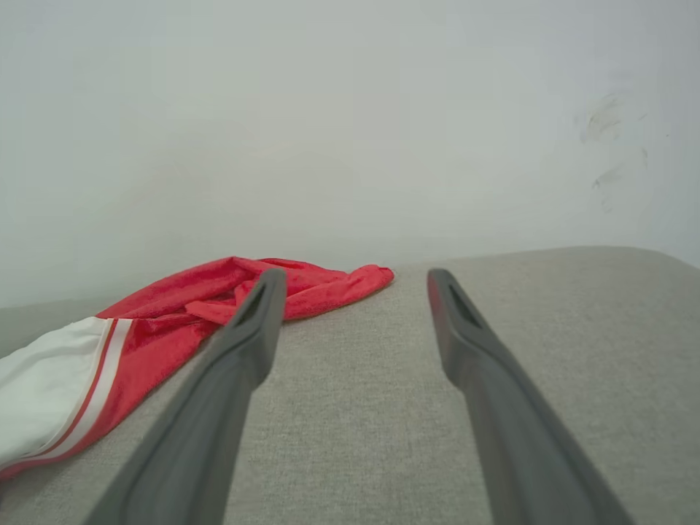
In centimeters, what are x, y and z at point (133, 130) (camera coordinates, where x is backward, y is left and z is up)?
(-51.7, 32.2, 19.7)

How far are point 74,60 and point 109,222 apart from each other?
24.2cm

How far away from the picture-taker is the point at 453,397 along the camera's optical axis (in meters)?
0.232

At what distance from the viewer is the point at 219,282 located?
0.351 meters

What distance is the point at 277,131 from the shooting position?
20.15 inches

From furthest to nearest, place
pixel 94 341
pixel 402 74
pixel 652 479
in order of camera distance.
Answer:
pixel 402 74
pixel 94 341
pixel 652 479

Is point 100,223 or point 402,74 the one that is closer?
point 402,74

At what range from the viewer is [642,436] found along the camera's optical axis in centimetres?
19.5

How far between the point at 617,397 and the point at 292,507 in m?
0.206

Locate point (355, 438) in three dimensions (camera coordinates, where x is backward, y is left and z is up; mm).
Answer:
(-214, -3, -106)

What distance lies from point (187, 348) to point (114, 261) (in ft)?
1.427

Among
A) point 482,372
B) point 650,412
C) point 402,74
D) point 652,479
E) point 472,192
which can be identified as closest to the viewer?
point 482,372

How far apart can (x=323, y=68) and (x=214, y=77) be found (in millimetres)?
152

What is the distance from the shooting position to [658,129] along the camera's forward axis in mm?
493

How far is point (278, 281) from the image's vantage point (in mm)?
100

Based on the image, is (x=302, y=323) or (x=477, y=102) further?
(x=477, y=102)

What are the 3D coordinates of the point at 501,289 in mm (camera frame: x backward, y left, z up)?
(-340, -145, -25)

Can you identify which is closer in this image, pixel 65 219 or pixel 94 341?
pixel 94 341

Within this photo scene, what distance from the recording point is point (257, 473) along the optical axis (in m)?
0.203

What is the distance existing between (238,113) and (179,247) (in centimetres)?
25.1

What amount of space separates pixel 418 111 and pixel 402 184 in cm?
10.5

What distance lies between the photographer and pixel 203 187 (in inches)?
21.78

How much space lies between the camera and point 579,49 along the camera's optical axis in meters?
0.453
